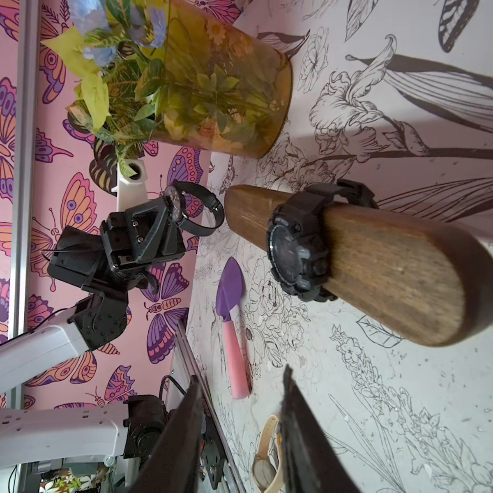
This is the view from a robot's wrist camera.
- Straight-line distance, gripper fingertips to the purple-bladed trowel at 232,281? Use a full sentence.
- From the end effector fingertips to the purple-bladed trowel at 232,281 it is 364 mm.
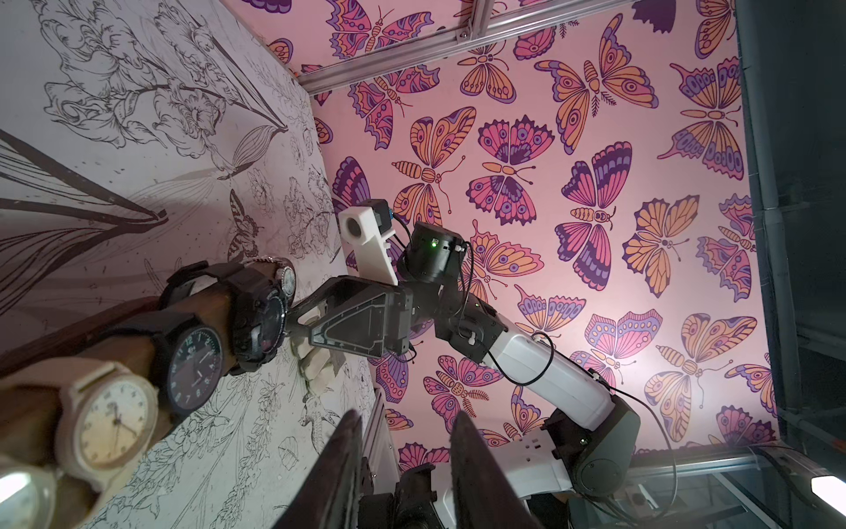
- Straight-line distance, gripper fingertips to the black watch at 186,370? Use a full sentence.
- From the end effector fingertips to the black watch at 186,370 it is 115 mm.
